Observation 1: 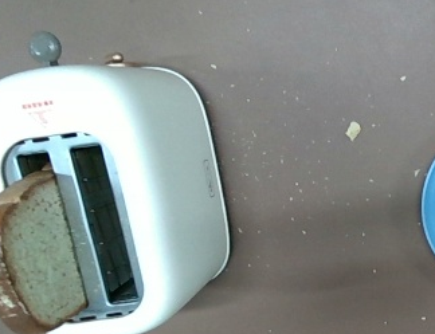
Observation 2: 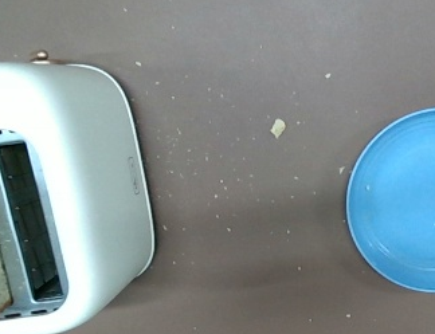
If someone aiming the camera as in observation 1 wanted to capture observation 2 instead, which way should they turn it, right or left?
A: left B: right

B

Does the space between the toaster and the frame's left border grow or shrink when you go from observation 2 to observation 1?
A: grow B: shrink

A

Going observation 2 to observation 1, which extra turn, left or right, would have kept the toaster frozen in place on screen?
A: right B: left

A

